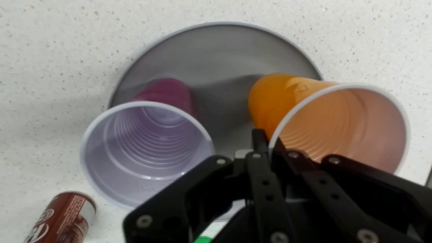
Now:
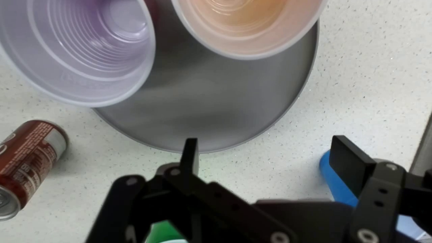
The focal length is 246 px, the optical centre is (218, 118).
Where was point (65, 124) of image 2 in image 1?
[96, 194]
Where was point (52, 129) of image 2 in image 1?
[85, 201]
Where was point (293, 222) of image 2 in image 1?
on the gripper
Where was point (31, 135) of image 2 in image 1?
[68, 211]
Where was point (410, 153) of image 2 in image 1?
hidden
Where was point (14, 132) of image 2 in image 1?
[50, 207]
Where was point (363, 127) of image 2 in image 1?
hidden
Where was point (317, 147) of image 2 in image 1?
hidden
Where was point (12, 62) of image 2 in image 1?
[95, 185]
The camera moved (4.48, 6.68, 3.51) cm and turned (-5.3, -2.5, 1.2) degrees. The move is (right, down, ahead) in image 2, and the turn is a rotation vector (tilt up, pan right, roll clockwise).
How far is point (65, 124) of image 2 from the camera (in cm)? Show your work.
Match in image 1: (96, 194)
Lens distortion: small
Corrected for the turn = (96, 194) rotated by (5.3, 2.5, -1.2) degrees = (113, 171)
Disparity in x = 113 - 65 = 48 px
Pixels from centre = 113 - 218 = -105 px
Depth = (focal length × move right - pixels from centre × move ahead) / disparity = (246 × 4.48 - (-105) × 3.51) / 48 = (1102.08 - (-368.55)) / 48 = 1470.63 / 48 = 30.6 cm
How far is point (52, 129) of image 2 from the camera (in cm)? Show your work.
Match in image 1: (85, 201)
Lens distortion: small
Corrected for the turn = (85, 201) rotated by (5.3, 2.5, -1.2) degrees = (103, 177)
Disparity in x = 103 - 52 = 51 px
Pixels from centre = 103 - 218 = -115 px
Depth = (focal length × move right - pixels from centre × move ahead) / disparity = (246 × 4.48 - (-115) × 3.51) / 51 = (1102.08 - (-403.65)) / 51 = 1505.73 / 51 = 29.5 cm
